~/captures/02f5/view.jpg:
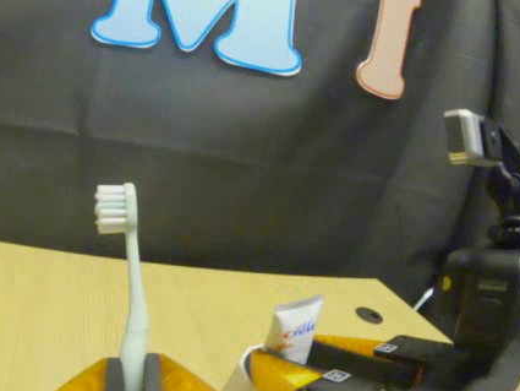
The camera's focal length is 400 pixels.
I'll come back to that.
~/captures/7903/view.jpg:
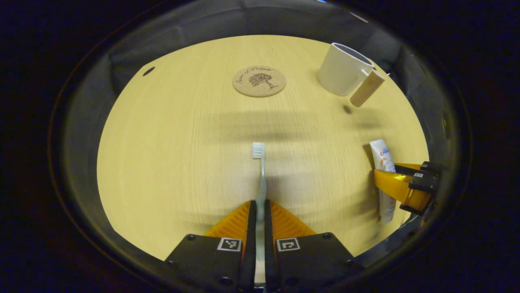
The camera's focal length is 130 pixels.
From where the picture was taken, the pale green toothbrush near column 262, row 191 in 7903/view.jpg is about 15.4 cm away.
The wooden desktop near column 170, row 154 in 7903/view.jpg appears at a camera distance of 17.1 cm.
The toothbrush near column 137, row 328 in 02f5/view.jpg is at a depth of 14.4 cm.
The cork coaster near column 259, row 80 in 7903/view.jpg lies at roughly 20.5 cm from the camera.
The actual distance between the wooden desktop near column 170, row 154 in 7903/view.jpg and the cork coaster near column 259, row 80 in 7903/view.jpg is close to 20.8 cm.
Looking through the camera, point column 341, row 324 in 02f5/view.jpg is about 61.5 cm away.
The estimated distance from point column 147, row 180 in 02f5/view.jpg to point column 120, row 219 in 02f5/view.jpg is 60.2 cm.
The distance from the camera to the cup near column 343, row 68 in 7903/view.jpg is 14.0 cm.
